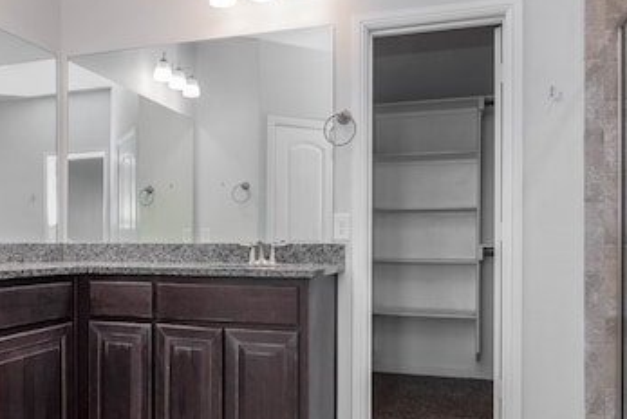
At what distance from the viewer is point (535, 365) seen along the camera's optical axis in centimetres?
238

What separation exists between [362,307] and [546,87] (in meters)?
1.27

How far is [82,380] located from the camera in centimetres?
224

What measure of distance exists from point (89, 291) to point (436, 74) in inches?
109

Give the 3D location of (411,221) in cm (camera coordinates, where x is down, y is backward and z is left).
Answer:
(11, -436, -77)

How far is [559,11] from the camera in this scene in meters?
2.44

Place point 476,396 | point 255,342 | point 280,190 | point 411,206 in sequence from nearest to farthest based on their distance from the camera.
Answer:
point 255,342 → point 280,190 → point 476,396 → point 411,206

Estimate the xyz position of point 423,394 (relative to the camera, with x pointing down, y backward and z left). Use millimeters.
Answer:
(1283, -3668, -752)

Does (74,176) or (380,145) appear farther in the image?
(380,145)

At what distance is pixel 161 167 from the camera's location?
2.85 m

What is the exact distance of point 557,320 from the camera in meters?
2.37

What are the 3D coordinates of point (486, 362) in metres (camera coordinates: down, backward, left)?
(1.19, -4.17, -1.33)

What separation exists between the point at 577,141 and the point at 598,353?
35.5 inches

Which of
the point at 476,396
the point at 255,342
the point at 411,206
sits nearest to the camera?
the point at 255,342

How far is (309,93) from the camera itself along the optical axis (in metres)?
2.69

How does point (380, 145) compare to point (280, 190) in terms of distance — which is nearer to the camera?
point (280, 190)

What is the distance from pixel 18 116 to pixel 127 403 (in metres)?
1.63

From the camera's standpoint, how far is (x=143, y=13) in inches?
116

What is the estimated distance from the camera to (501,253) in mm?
2475

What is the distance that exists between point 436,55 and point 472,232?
1.43 m

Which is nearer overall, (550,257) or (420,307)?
(550,257)

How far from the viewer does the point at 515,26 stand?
2.47 m

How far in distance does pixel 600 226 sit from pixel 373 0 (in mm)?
1441
